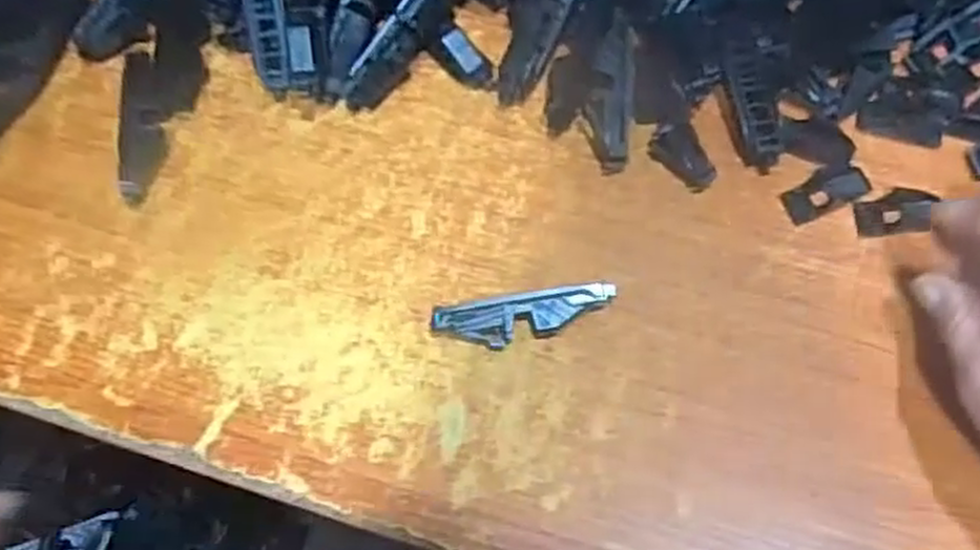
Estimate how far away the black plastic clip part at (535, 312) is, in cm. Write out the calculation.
Opposite edges: (430, 331), (616, 297)
Actual size: about 8.4 cm
Apparent size = sqrt((616 - 430)^2 + (331 - 297)^2) = 189 px
Focal length: about 810 px
Depth = focal length * actual size / apparent size = 810 * 8.4 / 189 = 36.0 cm
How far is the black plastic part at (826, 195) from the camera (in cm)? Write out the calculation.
Opposite edges: (784, 209), (865, 174)
Actual size: about 4.2 cm
Apparent size = sqrt((865 - 784)^2 + (209 - 174)^2) = 88 px
Depth = focal length * actual size / apparent size = 810 * 4.2 / 88 = 38.7 cm
